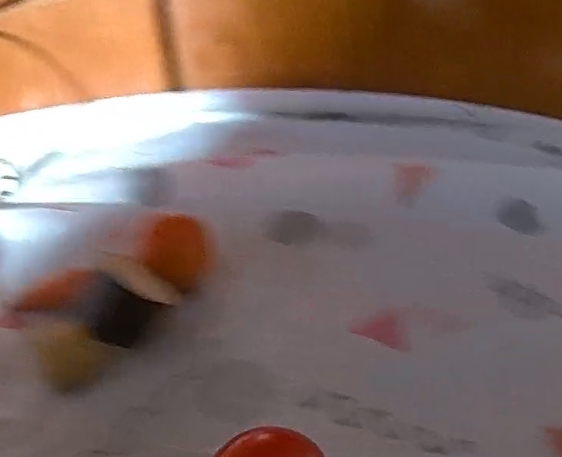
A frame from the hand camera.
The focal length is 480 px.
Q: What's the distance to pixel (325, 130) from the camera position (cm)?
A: 37.6 cm.
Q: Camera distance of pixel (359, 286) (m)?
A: 0.222 m.
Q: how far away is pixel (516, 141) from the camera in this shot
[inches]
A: 14.3 in.
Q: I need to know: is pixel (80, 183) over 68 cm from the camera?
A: No.
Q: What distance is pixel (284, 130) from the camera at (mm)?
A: 379 mm.
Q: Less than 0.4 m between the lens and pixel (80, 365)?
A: Yes.
